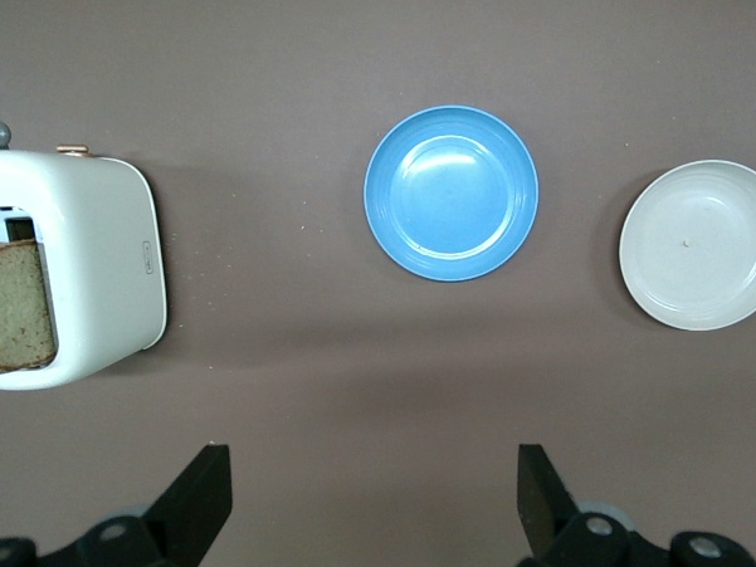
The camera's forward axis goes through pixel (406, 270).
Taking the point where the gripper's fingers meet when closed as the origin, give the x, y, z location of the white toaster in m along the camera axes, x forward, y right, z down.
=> (0.307, -0.288, -0.078)
